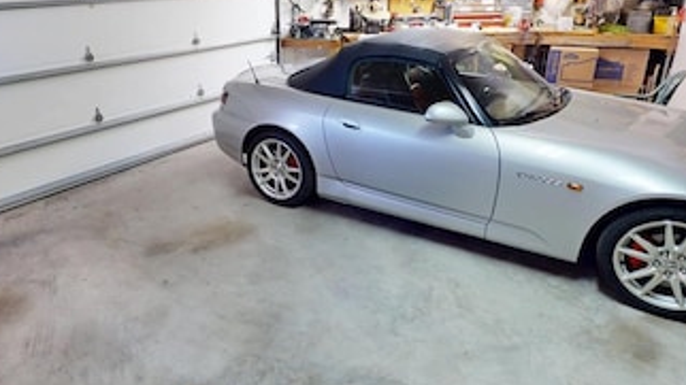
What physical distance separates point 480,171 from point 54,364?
224 cm

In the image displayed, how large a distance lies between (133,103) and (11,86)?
1097 mm

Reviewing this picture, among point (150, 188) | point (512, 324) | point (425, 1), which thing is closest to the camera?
point (512, 324)

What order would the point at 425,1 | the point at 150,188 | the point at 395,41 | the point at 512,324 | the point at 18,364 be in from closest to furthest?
1. the point at 18,364
2. the point at 512,324
3. the point at 395,41
4. the point at 150,188
5. the point at 425,1

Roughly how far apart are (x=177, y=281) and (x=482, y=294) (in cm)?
162

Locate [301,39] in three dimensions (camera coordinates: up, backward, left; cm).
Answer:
(193, -601, 55)

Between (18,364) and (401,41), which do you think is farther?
(401,41)

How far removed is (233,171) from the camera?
14.1ft

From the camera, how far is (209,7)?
16.2 feet

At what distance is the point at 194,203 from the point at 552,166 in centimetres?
241

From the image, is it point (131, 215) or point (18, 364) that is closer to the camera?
point (18, 364)

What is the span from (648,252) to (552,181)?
1.65ft

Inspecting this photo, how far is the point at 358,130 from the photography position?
304cm

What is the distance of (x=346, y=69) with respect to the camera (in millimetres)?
3165

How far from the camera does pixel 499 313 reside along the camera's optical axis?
8.52 feet

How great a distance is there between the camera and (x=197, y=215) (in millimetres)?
3476

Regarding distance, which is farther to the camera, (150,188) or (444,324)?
(150,188)

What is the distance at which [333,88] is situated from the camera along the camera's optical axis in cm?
319

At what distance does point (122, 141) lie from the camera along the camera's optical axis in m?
4.32

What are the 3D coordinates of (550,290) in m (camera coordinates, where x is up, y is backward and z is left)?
(-0.48, -2.79, -1.03)

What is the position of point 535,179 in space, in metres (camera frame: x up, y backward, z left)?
(0.08, -2.62, -0.92)

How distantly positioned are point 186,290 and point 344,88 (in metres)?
1.55

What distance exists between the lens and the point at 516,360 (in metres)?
2.32
